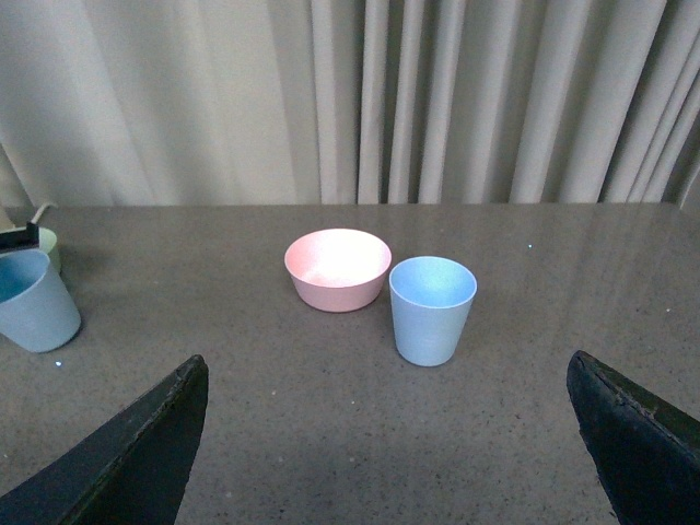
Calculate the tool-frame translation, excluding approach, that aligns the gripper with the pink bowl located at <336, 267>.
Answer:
2.7 cm to the left, 20.3 cm down
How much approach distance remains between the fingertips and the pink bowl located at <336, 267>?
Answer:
39.6 cm
